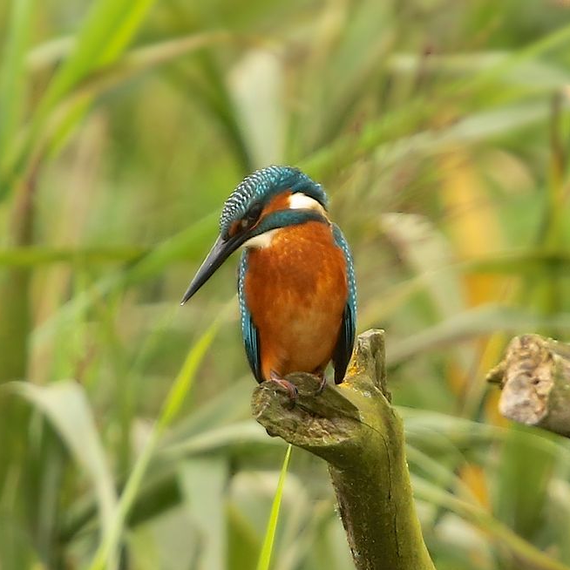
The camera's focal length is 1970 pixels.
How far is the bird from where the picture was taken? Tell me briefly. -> I'd say 0.872 m.
